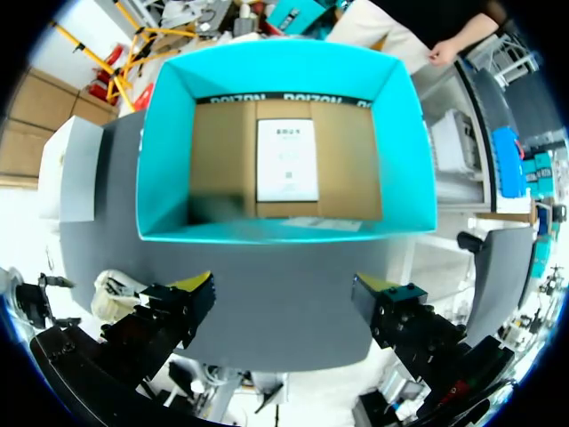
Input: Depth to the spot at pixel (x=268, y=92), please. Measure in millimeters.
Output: 315 millimeters
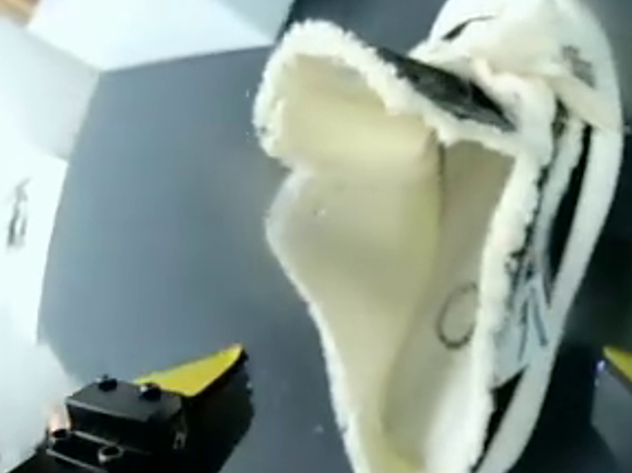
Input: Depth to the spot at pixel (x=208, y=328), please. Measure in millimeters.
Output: 346 millimeters
